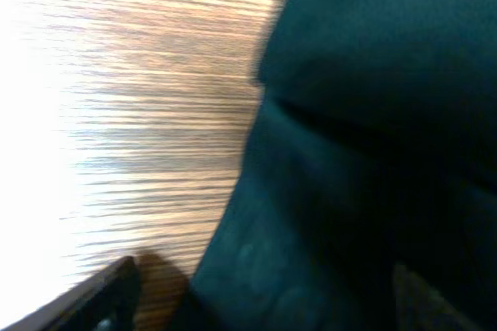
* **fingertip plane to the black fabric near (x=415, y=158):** 3.5 centimetres
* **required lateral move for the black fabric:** right
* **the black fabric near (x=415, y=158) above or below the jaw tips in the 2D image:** above
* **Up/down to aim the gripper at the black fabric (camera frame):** up
